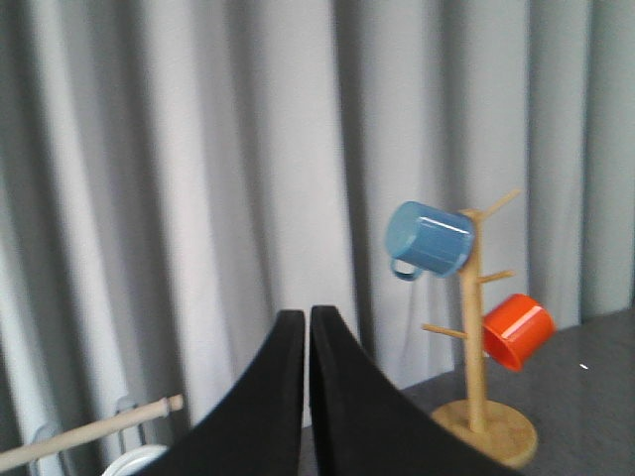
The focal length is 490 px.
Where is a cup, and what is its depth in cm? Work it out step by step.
Position in the image: (429, 238)
Endpoints: (386, 234), (468, 256)
Size in the image = sqrt((468 - 386)**2 + (256 - 234)**2) = 85 px
True size ~ 9.6 cm
Distance from the camera = focal length * true size / size in the image = 490 * 9.6 / 85 = 55.3 cm
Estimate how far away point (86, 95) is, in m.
0.54
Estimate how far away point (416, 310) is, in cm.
71.5
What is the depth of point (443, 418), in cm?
63.6
